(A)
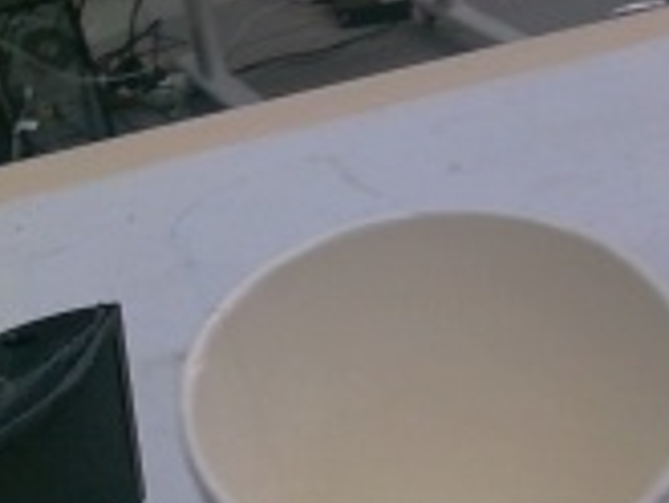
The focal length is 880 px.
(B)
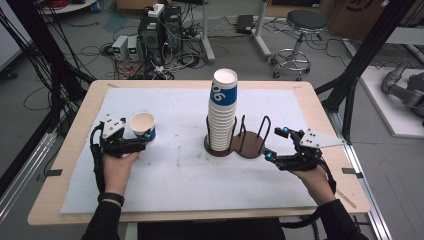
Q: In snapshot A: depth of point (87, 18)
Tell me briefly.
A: The camera sees point (87, 18) at a depth of 254.4 cm.
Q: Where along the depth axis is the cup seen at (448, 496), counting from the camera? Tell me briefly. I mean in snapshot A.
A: The depth at the cup seen at (448, 496) is 19.1 cm.
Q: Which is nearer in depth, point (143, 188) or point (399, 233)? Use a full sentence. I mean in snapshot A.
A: Comparing point (143, 188) and point (399, 233), the smaller distance from the camera belongs to point (399, 233).
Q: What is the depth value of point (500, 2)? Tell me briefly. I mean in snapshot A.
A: Measured from the camera, point (500, 2) is 226.2 cm away.
